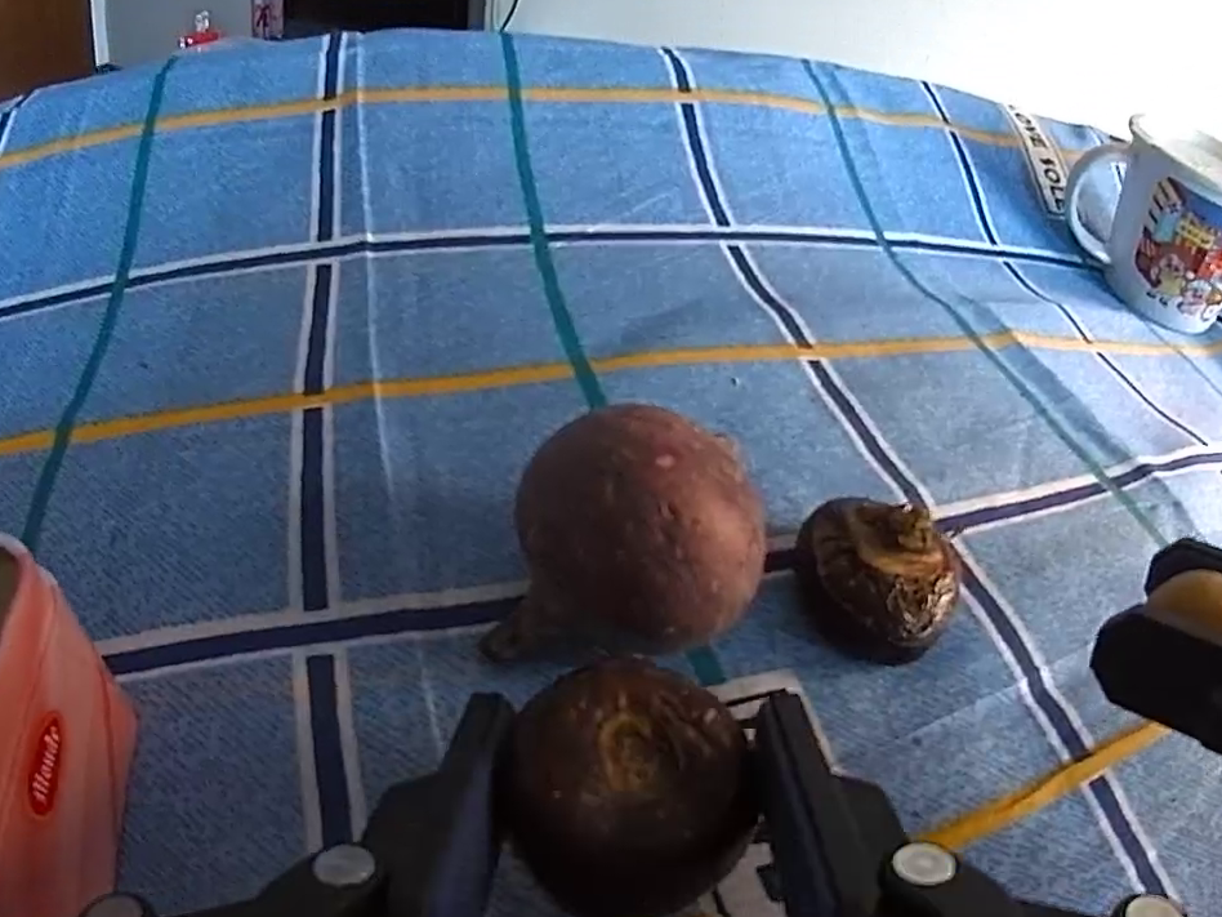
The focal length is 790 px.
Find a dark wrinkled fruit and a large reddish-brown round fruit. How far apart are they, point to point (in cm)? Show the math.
Dark wrinkled fruit: pixel (883, 578), depth ≈ 16.0 cm
Large reddish-brown round fruit: pixel (645, 526), depth ≈ 13.4 cm
Difference in the image plane ≈ 5.2 cm
Depth difference = 16.0 - 13.4 = 2.6 cm
Total distance = √(difference in the image plane² + depth difference²) = √(5.2² + 2.6²) = 5.8 cm
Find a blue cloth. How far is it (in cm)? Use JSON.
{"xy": [400, 256], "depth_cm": 25.6}
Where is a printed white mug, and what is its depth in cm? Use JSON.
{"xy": [1180, 230], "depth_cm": 30.8}
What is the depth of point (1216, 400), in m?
0.295
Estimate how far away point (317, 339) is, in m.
0.224
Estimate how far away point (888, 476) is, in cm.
21.4
